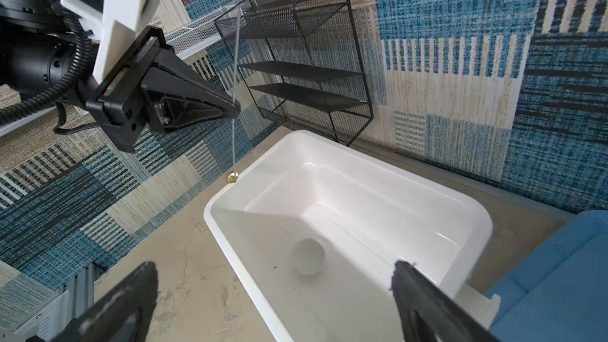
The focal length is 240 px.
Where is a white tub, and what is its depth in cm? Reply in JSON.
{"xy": [316, 190], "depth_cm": 52.5}
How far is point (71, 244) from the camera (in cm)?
64.6
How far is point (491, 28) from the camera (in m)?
0.338
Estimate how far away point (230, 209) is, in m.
0.429
